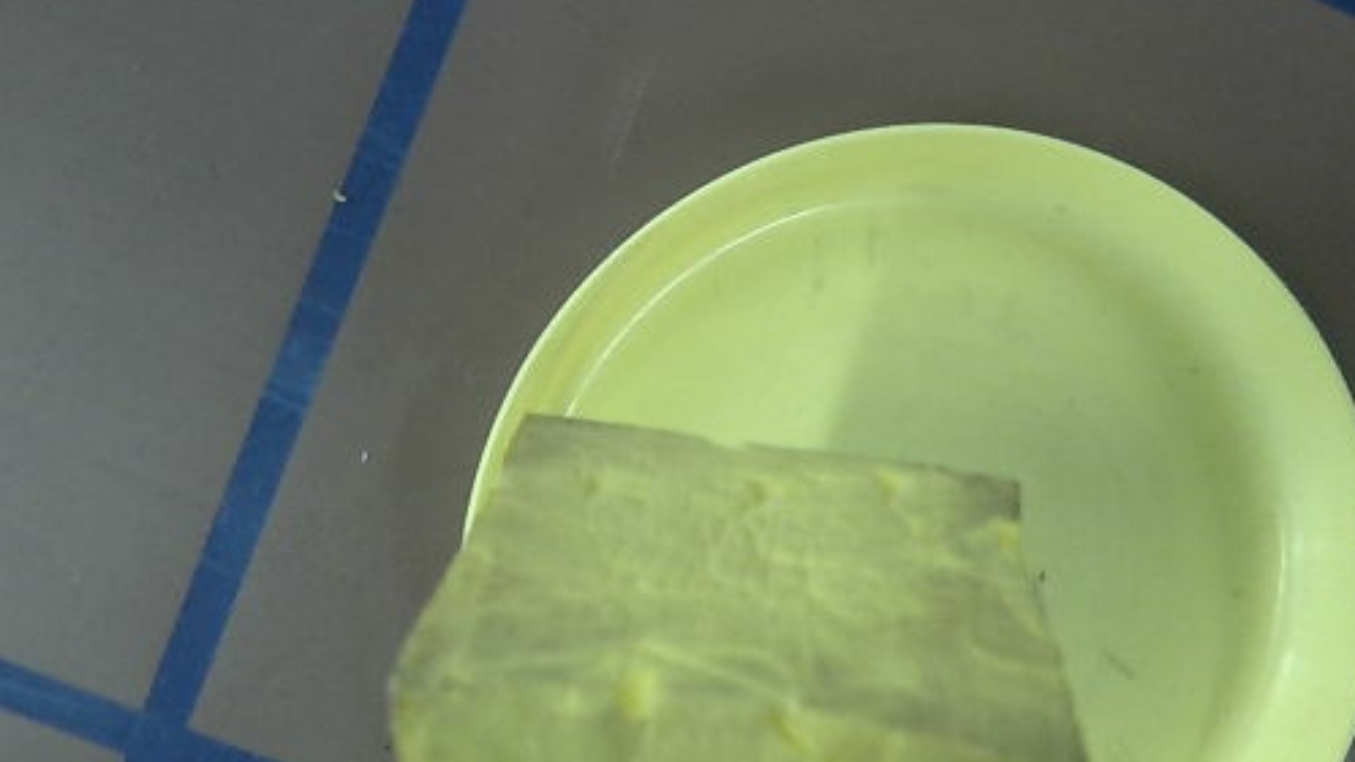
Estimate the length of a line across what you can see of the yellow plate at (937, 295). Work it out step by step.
Physical size ≈ 17.7 cm
Edges: (657, 221), (1349, 736)
Apparent size = √((1349 − 657)² + (736 − 221)²) = 863 px
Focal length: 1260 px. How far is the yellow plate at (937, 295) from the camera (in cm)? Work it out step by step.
Distance from the camera = focal length × physical size / apparent size = 1260 × 17.7 / 863 = 25.8 cm
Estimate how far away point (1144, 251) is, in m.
0.25
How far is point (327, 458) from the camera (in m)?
0.26
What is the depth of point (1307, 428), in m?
0.26
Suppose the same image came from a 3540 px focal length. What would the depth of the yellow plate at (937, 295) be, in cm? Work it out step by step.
Distance from the camera = focal length × physical size / apparent size = 3540 × 17.7 / 863 = 72.6 cm
